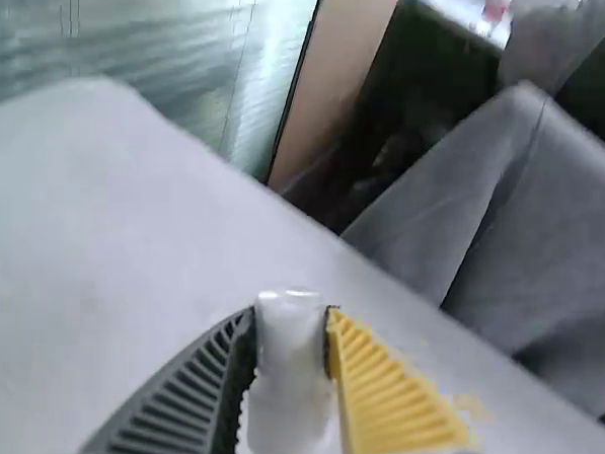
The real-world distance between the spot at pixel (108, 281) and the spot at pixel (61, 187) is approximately 114 mm.
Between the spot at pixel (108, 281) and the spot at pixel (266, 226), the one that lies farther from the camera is the spot at pixel (266, 226).
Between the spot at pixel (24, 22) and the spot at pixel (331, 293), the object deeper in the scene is the spot at pixel (24, 22).
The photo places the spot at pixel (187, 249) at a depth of 404 mm.
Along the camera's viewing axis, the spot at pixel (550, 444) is 358 mm out.
